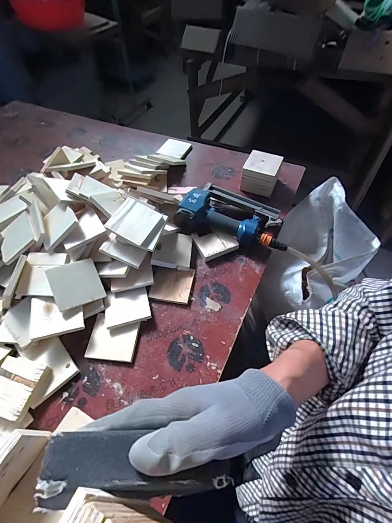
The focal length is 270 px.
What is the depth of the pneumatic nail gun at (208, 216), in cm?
66.8
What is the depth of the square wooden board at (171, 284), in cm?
58.8
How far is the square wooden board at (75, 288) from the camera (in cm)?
53.6
